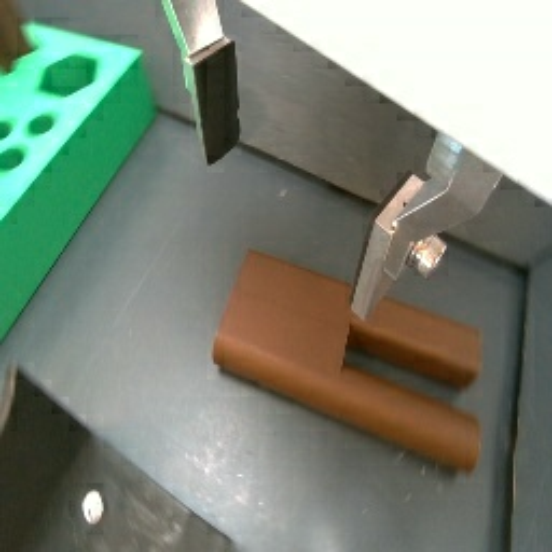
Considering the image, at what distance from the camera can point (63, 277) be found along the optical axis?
0.254 m

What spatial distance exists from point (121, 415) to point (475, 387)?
22.1cm

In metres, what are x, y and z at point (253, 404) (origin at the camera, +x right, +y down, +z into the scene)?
(-0.010, 0.060, 0.208)

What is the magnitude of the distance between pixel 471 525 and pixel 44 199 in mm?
310

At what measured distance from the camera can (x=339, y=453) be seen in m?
0.194

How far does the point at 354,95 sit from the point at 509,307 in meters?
0.162

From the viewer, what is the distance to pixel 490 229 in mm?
241

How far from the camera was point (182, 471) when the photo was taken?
192 millimetres

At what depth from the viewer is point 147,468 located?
7.60 inches

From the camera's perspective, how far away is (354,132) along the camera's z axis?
267mm

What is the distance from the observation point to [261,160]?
30.4cm

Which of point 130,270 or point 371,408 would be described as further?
point 130,270

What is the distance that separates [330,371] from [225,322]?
67mm

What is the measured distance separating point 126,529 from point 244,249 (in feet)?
0.507

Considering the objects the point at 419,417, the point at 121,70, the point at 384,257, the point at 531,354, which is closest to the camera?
the point at 384,257

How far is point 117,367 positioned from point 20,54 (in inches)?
9.54

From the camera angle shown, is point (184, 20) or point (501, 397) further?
point (501, 397)

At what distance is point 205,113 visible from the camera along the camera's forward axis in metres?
0.146

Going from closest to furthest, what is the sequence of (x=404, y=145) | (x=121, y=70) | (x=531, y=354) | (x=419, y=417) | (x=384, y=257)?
(x=384, y=257), (x=419, y=417), (x=531, y=354), (x=404, y=145), (x=121, y=70)

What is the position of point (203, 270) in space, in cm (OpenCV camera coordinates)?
(-5.0, -0.3, 25.3)

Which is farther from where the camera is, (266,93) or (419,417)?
(266,93)

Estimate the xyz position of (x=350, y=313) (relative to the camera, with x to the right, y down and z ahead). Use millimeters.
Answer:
(50, 17, 207)

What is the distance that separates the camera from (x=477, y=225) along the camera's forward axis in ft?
0.801
